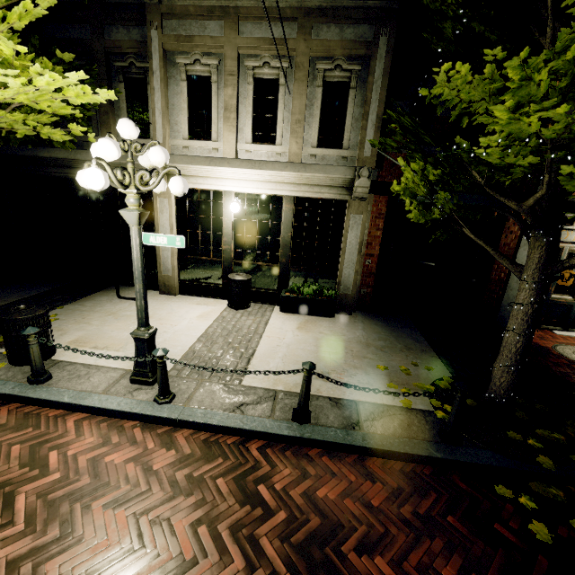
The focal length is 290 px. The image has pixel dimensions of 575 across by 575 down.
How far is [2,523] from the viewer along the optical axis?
8.74ft

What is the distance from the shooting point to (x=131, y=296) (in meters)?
8.02

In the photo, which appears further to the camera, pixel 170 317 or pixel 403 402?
pixel 170 317

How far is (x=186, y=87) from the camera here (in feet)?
22.5

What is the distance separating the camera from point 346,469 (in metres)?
3.47

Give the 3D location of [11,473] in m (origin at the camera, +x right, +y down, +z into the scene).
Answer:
(-3.00, 2.02, 3.12)

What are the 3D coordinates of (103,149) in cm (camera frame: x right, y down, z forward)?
(-203, -153, 318)

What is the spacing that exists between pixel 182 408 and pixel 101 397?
1192mm

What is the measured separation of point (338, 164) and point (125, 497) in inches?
281

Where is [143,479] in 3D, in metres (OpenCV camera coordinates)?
(-1.59, 2.11, 3.16)

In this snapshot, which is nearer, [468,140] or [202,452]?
[202,452]

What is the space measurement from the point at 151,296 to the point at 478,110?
8055mm

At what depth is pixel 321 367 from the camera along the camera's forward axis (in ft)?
17.4

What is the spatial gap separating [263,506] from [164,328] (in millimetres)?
4350

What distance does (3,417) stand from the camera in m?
3.83

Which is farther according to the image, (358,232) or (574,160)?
(358,232)

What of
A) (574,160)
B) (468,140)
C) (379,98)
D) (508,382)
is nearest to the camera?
(574,160)

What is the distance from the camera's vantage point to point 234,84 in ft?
21.5

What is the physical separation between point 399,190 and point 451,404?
12.0 ft

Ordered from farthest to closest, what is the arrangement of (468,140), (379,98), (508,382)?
(468,140), (379,98), (508,382)

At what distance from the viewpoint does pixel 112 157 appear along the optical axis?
10.7 feet

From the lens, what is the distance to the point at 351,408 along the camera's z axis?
14.1ft

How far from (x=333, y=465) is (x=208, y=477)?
147 cm
